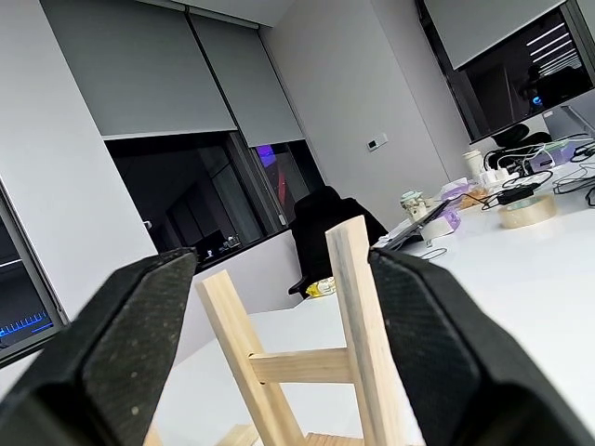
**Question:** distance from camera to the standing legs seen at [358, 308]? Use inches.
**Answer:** about 7.9 inches

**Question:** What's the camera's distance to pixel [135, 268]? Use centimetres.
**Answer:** about 7.6 centimetres

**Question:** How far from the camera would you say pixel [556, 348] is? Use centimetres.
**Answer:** about 29.8 centimetres

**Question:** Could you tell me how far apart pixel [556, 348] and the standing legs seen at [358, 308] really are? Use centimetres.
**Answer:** about 26.4 centimetres

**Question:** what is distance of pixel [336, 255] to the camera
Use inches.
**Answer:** about 8.1 inches

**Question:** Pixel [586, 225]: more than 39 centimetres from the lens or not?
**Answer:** yes

